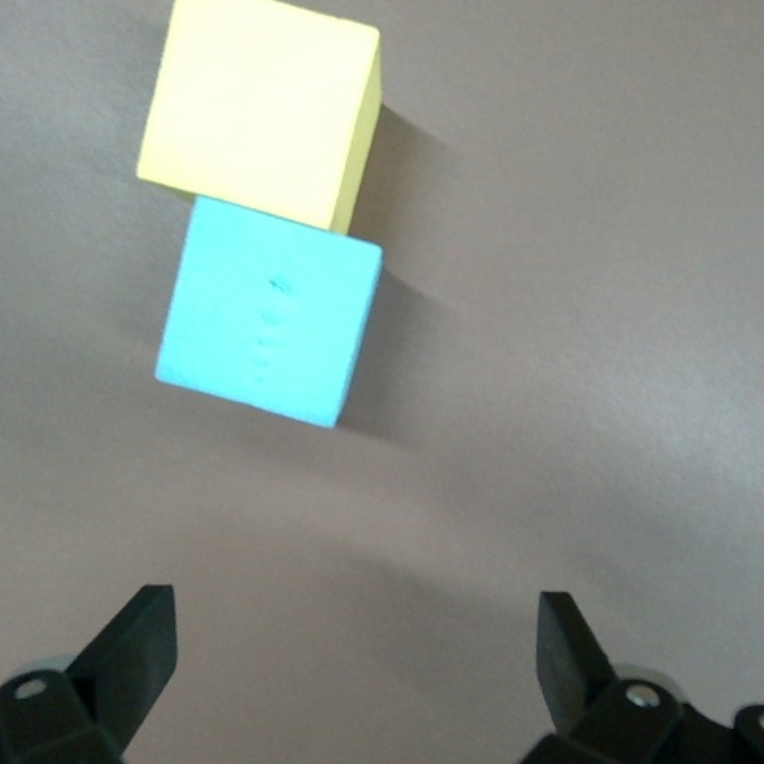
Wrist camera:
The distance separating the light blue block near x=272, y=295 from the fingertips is 10.0 cm.
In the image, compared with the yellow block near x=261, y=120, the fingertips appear lower.
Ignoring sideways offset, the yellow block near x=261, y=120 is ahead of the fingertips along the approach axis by 3.0 cm.
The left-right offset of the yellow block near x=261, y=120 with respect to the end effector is 3.0 cm left.
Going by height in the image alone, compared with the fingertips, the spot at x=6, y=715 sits lower.
